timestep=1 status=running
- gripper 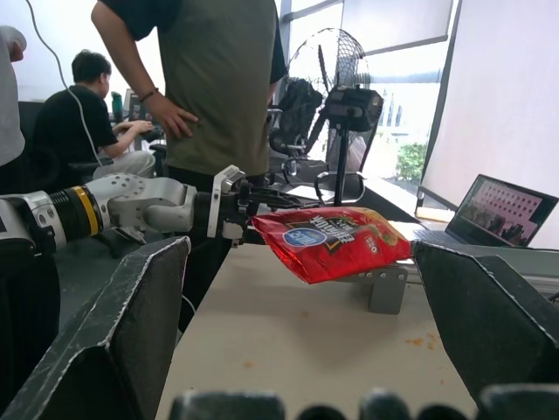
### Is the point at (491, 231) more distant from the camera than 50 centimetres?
yes

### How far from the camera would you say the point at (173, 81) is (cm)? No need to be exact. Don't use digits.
ninety-four centimetres

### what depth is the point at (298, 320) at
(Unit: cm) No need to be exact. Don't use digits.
forty-three centimetres

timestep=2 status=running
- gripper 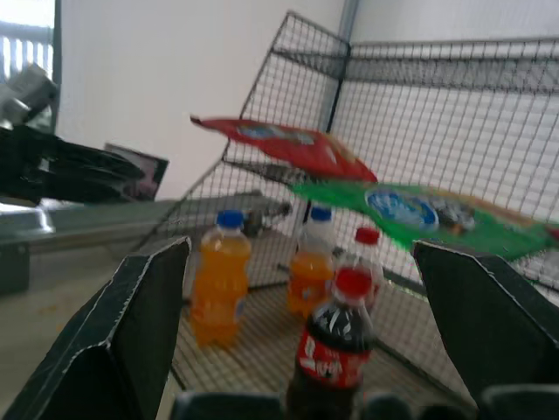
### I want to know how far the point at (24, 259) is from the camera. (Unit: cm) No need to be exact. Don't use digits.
forty-two centimetres

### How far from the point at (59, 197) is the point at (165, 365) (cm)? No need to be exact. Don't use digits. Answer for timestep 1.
thirty-six centimetres

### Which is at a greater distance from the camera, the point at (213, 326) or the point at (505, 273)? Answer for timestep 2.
the point at (213, 326)

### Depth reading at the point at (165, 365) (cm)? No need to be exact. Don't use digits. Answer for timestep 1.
eight centimetres

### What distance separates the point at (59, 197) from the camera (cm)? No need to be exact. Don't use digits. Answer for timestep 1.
thirty-seven centimetres

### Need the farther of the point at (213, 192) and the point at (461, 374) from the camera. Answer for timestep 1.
the point at (213, 192)

